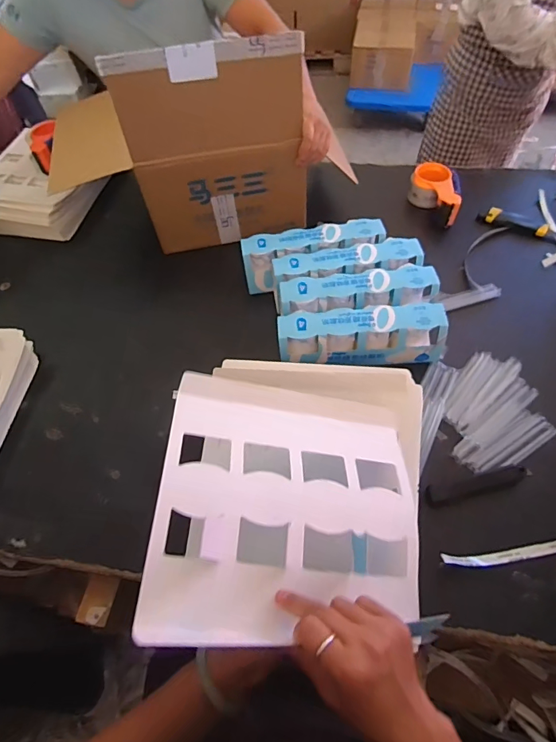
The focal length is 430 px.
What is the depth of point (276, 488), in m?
0.433
